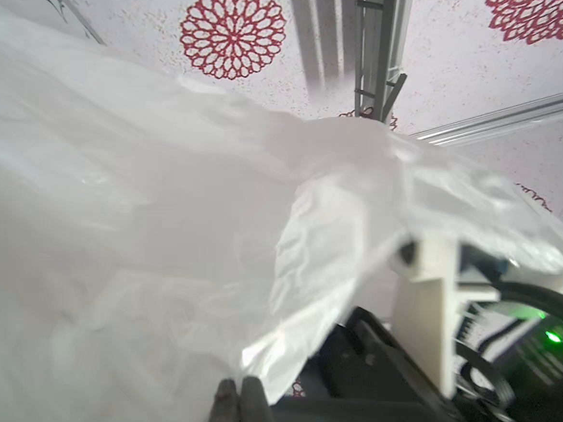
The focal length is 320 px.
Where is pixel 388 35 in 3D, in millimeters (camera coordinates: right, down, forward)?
(126, -198, 403)

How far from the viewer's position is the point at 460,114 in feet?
2.687

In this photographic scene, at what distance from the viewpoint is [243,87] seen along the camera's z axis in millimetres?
600

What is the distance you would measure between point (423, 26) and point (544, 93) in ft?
1.440

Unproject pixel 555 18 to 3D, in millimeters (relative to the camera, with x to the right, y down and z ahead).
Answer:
(474, -315, 618)

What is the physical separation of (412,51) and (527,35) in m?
0.212

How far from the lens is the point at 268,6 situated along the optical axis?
474mm

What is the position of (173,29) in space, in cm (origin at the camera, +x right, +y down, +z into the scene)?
(-16.5, -25.6, 46.9)

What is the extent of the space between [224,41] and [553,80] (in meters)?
0.733

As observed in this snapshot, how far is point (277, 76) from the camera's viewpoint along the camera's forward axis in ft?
1.956

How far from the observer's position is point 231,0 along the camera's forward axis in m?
0.453

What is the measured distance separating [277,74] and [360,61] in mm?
183

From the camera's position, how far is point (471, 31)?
0.601 m

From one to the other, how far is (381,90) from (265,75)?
8.35 inches

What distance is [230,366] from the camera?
9.1 centimetres

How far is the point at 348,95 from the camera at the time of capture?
2.237 feet

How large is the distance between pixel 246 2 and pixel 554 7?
1.731 feet

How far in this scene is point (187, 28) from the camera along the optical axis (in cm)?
47.3
